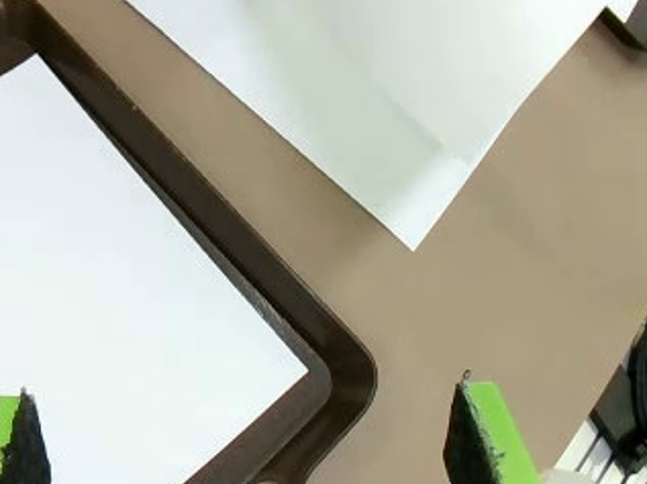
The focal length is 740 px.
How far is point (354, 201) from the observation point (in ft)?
1.785

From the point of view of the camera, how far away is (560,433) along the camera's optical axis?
54.2 centimetres

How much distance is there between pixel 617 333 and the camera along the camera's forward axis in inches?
23.08

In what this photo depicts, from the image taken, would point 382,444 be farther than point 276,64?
No

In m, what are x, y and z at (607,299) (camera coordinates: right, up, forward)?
(0.241, -0.051, 0.594)

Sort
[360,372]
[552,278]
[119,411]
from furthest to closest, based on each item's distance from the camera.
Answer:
1. [552,278]
2. [360,372]
3. [119,411]

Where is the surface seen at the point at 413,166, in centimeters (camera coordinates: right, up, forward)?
(7.1, 5.8, 57.0)

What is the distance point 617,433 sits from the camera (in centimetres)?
71.3

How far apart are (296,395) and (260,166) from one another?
0.542 ft

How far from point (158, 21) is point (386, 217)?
23.0 cm

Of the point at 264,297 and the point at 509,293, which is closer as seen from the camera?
the point at 264,297

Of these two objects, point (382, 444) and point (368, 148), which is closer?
point (382, 444)

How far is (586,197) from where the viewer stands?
61.9 cm

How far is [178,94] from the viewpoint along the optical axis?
0.525m

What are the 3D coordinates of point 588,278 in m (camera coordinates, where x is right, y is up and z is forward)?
(0.223, -0.033, 0.593)

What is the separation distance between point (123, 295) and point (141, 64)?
177 mm

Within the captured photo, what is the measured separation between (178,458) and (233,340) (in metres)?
0.086

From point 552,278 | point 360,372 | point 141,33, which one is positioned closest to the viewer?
point 360,372

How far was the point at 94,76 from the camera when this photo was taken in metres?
0.483

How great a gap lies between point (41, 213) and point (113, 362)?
0.361 ft

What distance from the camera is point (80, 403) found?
43.3cm

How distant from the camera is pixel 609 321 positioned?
58.6 centimetres

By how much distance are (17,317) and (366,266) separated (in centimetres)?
24.5
